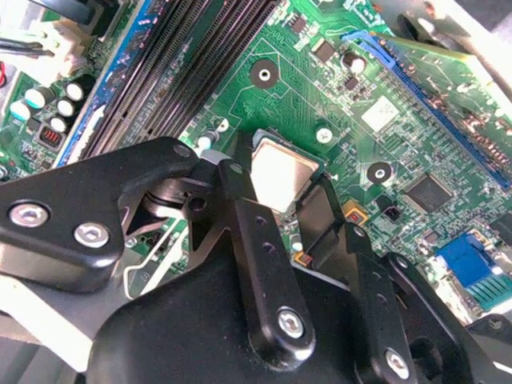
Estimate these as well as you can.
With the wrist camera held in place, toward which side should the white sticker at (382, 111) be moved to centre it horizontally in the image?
left
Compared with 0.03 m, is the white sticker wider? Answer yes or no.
no
